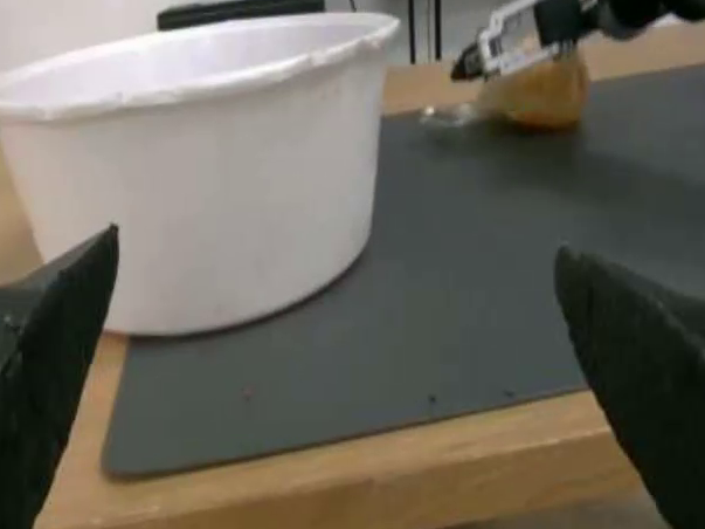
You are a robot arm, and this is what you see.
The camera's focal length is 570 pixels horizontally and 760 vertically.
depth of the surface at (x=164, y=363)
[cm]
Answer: Around 24.6 cm.
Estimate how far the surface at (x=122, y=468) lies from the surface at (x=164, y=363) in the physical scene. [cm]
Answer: Around 5.4 cm.
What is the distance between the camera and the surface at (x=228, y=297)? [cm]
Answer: Around 25.4 cm.
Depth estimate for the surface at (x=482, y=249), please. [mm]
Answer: Around 314 mm.
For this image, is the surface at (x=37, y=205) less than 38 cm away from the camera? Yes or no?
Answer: Yes.
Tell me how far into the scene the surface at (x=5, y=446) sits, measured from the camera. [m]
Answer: Around 0.080 m.
